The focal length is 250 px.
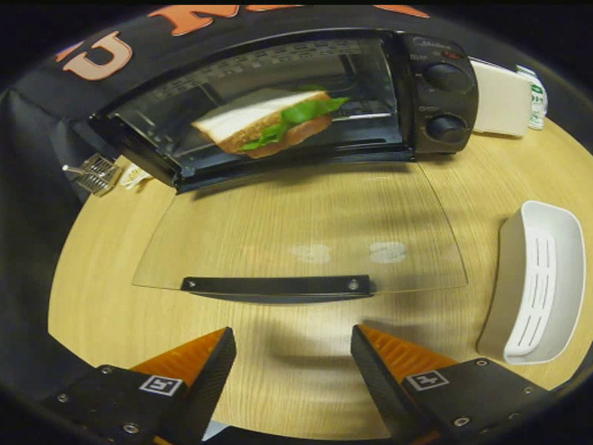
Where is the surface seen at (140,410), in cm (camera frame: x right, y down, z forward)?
(-4.6, 6.0, 4.1)

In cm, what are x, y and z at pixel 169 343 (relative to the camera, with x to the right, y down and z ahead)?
(-12.7, 12.4, 19.4)

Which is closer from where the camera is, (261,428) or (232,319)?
(261,428)

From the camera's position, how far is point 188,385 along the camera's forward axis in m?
0.069

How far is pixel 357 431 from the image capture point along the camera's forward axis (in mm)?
113

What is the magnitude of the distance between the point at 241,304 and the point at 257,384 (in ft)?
0.251

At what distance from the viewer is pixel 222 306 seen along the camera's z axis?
20.4 cm

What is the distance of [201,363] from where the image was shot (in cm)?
8.9

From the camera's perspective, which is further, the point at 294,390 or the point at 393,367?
the point at 294,390

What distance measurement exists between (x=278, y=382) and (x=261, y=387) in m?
0.015

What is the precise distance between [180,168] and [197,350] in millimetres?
242

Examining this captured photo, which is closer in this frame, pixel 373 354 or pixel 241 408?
pixel 373 354

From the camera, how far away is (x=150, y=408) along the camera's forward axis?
4.5 cm

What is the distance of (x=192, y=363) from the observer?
8.7 centimetres

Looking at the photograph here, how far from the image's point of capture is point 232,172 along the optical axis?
0.884 ft

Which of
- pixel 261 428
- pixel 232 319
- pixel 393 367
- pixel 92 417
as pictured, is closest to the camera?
pixel 92 417

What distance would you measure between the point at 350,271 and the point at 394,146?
5.88 inches

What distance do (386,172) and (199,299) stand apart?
23.7 cm

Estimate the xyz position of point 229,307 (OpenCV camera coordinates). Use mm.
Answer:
(-60, 77, 202)

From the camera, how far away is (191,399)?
0.214 feet

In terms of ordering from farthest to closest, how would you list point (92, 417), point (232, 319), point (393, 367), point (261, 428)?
point (232, 319), point (261, 428), point (393, 367), point (92, 417)

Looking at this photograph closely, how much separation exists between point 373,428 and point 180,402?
15.2 centimetres

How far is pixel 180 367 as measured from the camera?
0.082 metres
